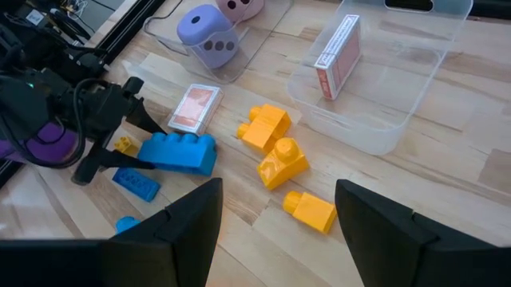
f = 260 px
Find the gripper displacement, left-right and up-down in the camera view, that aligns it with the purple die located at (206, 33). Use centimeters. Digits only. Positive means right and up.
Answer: [-9.2, 7.8]
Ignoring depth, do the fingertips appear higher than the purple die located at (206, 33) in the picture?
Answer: no
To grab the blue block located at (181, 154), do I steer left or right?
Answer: left
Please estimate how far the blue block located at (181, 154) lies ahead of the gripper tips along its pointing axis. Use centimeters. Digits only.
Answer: 26.3
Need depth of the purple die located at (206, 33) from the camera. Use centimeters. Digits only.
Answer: 42.3
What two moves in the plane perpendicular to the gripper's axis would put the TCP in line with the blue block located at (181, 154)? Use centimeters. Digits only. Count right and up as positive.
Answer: [-12.3, -9.5]
